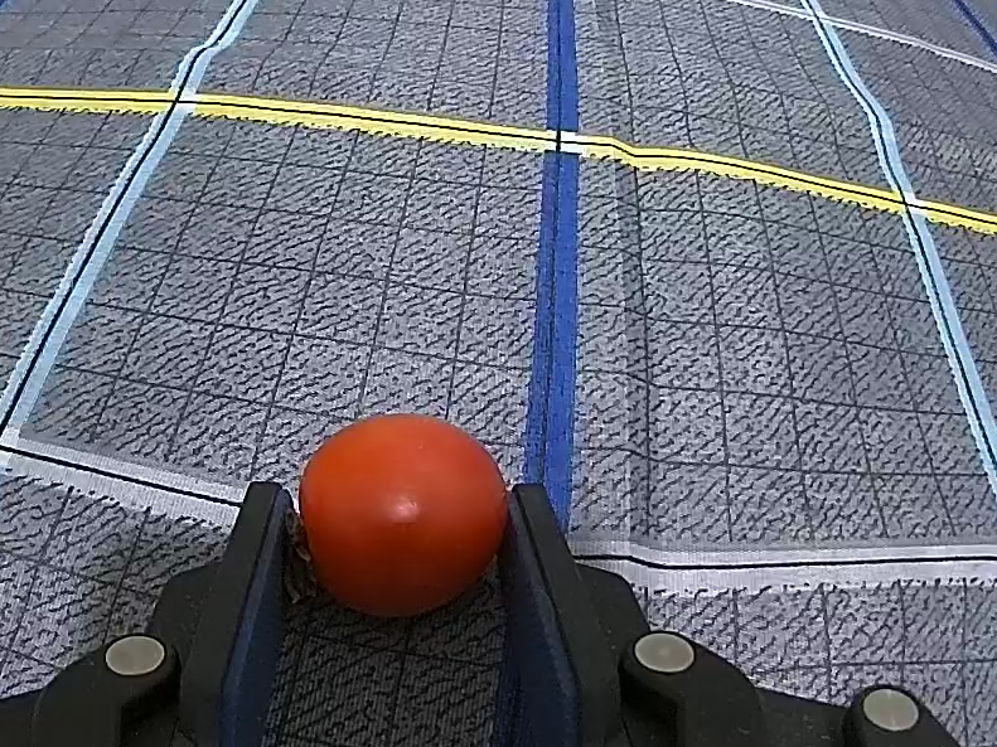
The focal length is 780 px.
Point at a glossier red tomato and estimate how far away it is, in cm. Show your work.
Location: (403, 512)
Edges: (299, 515), (506, 515)
Size in pixels = 506 − 299 = 207 px
Actual size ≈ 2.9 cm
Distance from the camera = focal length × actual size / size in pixels = 780 × 2.9 / 207 = 10.9 cm
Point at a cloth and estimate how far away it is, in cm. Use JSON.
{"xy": [271, 238], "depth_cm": 16.9}
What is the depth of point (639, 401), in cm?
14.2
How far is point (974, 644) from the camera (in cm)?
10.4
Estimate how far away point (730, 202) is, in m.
0.18
